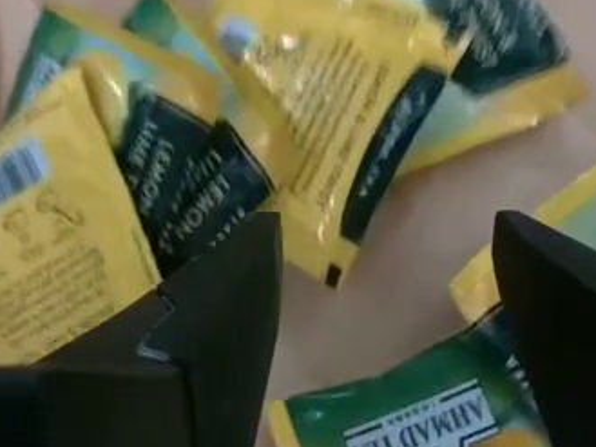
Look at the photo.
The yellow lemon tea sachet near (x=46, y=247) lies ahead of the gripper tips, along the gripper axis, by 3.6cm.
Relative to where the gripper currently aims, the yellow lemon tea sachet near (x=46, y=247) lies 8.7cm left and 2.2cm down.
